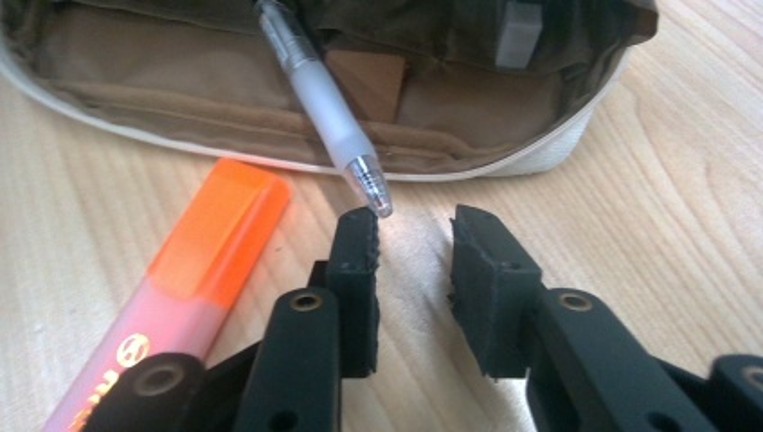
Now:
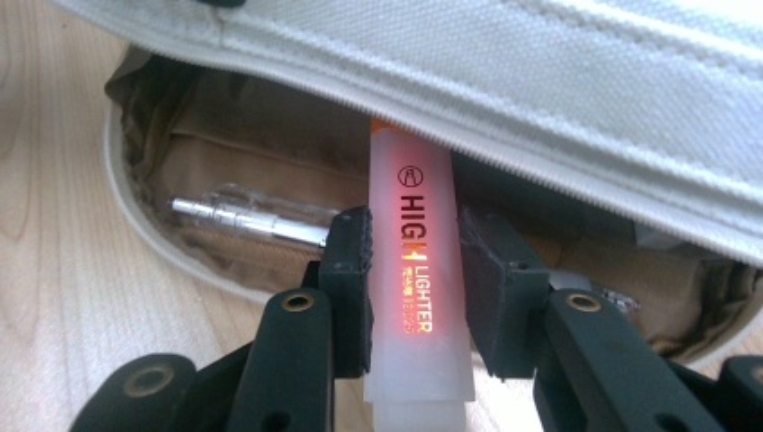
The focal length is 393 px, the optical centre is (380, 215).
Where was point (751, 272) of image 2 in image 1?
[597, 71]
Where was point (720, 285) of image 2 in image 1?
[573, 91]
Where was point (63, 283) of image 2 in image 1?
out of view
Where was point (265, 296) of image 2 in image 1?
[134, 134]
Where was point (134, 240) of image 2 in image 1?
[24, 108]
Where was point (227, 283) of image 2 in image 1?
[99, 125]
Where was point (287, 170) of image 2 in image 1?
[166, 30]
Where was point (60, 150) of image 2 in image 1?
out of view
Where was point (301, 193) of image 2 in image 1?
[178, 49]
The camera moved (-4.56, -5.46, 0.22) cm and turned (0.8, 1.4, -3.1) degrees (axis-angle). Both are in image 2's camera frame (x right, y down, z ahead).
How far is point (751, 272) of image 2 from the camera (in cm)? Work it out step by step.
Match in image 1: (597, 71)
Lens distortion: small
Corrected for the turn = (597, 71) rotated by (-0.8, -1.4, 3.1) degrees = (591, 90)
Shift in y = 90 − 272 = -182 px
Pixels from centre = 90 − 215 = -125 px
Depth = (focal length × move down − pixels from centre × move ahead) / shift = (393 × (-5.46) − (-125) × 0.22) / (-182) = (-2145.78 − (-27.5)) / (-182) = -2118.28 / (-182) = 11.6 cm
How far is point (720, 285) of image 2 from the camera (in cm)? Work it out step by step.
Match in image 1: (573, 91)
Lens distortion: small
Corrected for the turn = (573, 91) rotated by (-0.8, -1.4, 3.1) degrees = (567, 109)
Shift in y = 109 − 285 = -176 px
Pixels from centre = 109 − 215 = -106 px
Depth = (focal length × move down − pixels from centre × move ahead) / shift = (393 × (-5.46) − (-106) × 0.22) / (-176) = (-2145.78 − (-23.32)) / (-176) = -2122.46 / (-176) = 12.1 cm
